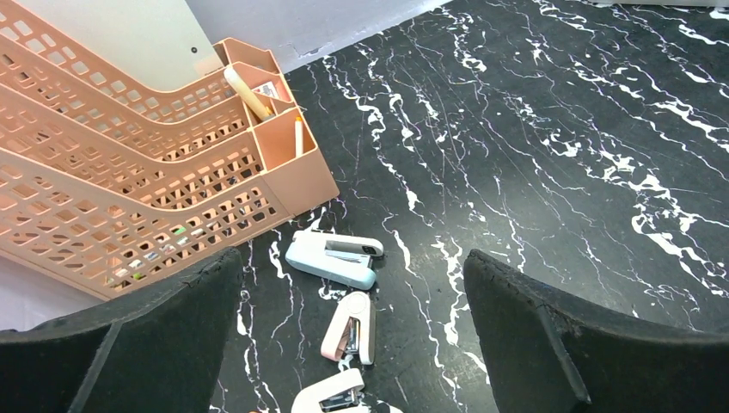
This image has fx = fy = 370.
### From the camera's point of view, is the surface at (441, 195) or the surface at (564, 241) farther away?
The surface at (441, 195)

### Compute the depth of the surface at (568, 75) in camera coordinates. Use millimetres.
490 mm

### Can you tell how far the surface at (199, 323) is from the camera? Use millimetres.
106 mm

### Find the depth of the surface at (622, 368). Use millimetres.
65 mm

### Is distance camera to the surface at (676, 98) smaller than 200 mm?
No

